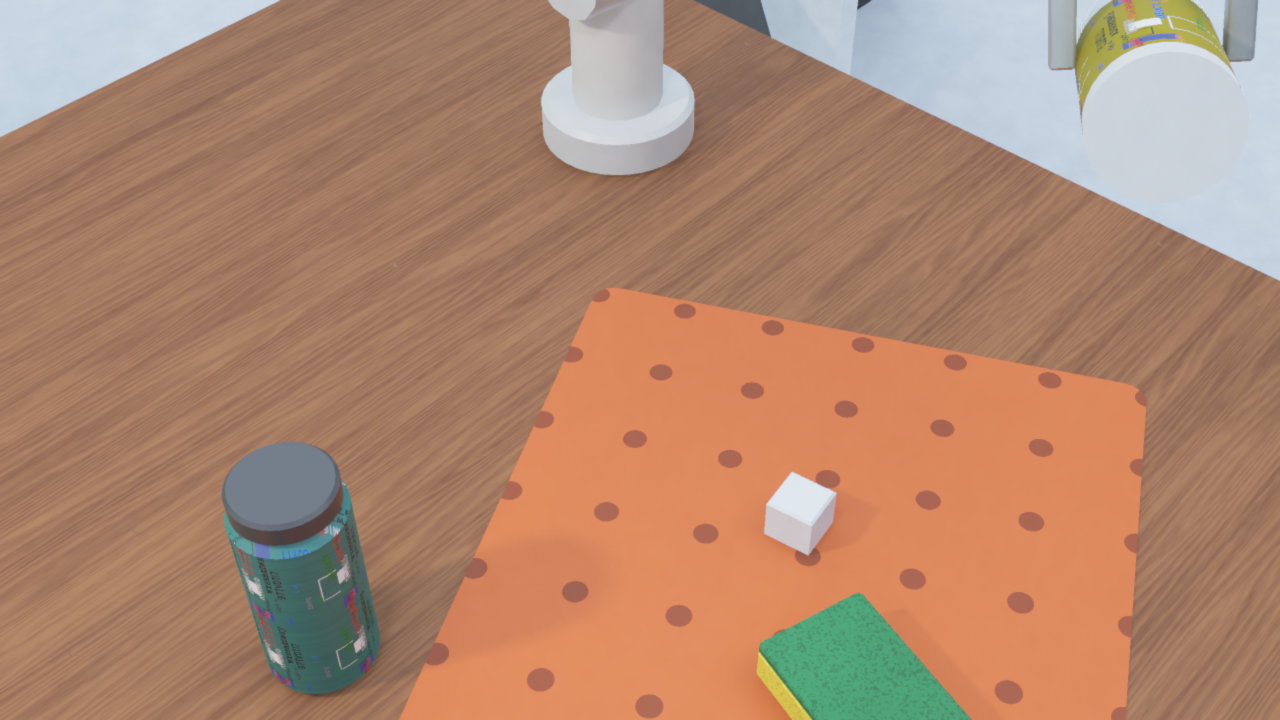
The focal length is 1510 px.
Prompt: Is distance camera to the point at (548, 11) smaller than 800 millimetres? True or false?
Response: false

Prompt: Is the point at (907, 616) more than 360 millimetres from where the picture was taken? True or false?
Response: true

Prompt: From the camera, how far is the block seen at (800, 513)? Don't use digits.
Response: eight hundred thirty-eight millimetres

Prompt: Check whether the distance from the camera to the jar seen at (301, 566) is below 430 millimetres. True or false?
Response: false

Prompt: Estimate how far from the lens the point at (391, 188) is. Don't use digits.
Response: one thousand ninety-six millimetres

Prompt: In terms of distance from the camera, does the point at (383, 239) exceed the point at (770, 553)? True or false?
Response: true

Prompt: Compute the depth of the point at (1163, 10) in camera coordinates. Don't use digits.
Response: six hundred seventy-six millimetres

